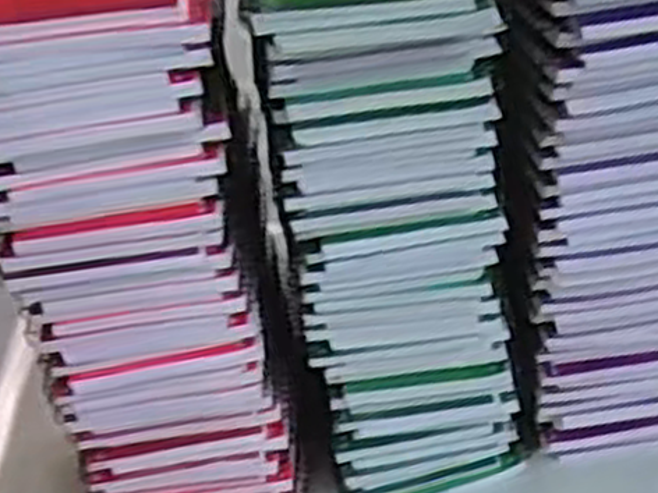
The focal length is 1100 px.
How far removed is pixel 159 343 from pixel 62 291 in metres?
0.045

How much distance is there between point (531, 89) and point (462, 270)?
0.087m

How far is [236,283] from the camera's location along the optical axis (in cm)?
49.4

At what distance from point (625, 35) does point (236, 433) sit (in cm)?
25.2

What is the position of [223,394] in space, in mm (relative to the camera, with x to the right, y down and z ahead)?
(-46, 68, 511)

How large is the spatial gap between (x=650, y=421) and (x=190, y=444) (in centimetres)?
24.1

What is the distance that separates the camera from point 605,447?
0.586 meters

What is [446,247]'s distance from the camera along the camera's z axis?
0.495 metres

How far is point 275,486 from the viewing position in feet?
1.768

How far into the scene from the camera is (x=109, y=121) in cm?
45.0

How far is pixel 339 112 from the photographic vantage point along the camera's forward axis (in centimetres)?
45.2

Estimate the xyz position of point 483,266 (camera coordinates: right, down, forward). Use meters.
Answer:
(0.071, 0.009, 0.500)

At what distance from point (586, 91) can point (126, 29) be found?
0.180 m

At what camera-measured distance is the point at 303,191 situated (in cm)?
46.6

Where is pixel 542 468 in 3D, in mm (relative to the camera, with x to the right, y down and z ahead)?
(116, 121, 580)

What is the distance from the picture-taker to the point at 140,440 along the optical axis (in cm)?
53.0

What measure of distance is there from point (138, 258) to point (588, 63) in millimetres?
203

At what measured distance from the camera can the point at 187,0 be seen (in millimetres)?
437
